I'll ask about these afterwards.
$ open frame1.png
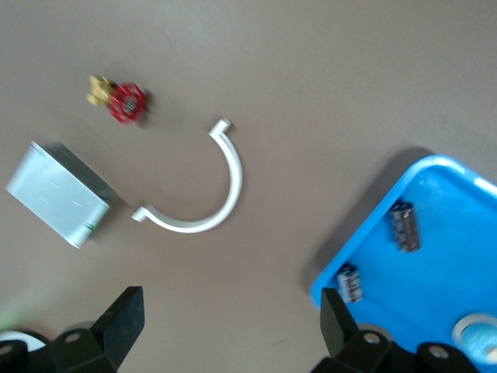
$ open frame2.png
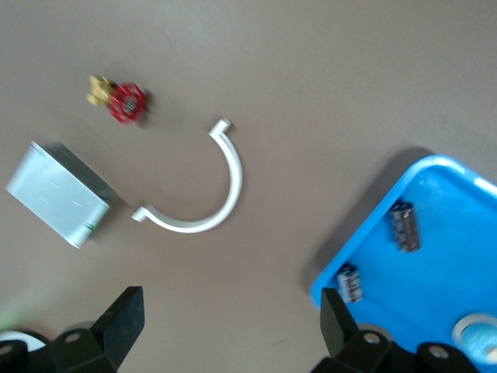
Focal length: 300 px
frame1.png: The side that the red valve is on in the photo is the left.
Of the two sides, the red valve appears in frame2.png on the left.
